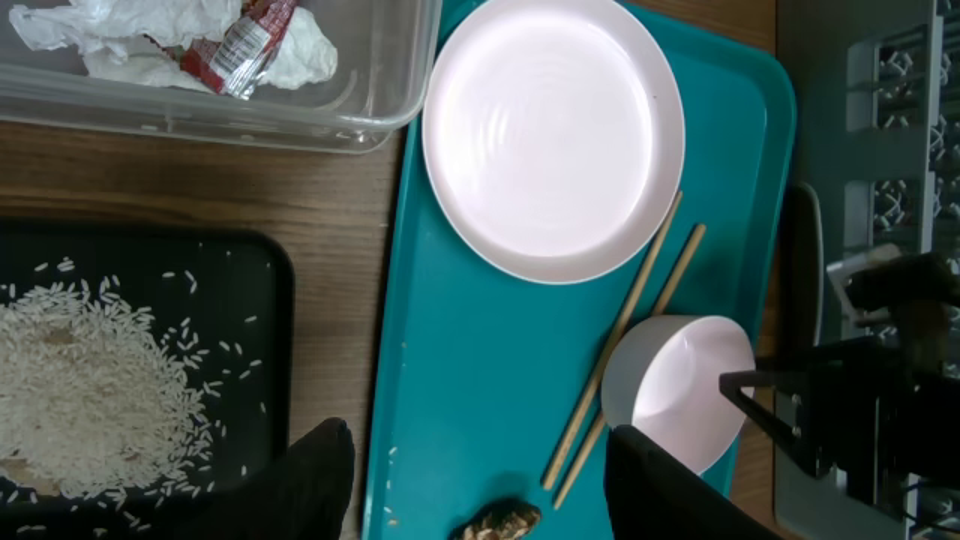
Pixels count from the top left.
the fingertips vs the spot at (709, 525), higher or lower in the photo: higher
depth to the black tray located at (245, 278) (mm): 273
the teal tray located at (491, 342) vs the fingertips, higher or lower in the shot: higher
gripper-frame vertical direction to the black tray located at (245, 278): down
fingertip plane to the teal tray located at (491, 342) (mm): 205
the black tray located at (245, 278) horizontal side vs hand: left
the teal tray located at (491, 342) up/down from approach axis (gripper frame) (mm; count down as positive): 117
